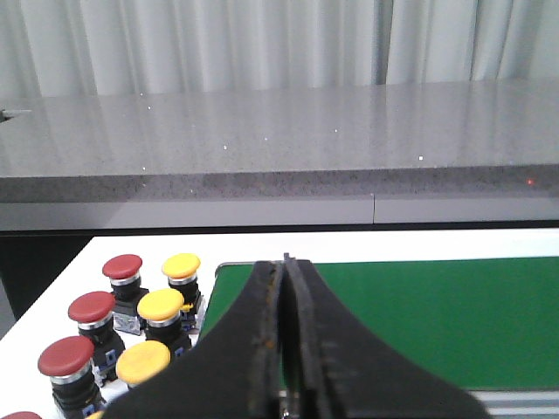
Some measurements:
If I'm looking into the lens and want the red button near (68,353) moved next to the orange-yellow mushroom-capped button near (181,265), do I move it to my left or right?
Left.
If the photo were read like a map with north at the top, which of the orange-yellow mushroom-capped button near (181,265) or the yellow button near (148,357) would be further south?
The yellow button.
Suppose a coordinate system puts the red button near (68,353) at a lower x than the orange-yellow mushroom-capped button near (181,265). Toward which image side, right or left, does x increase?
Right.
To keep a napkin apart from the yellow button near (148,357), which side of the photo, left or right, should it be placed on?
Right.
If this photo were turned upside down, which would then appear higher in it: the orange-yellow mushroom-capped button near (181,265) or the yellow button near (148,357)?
The yellow button.
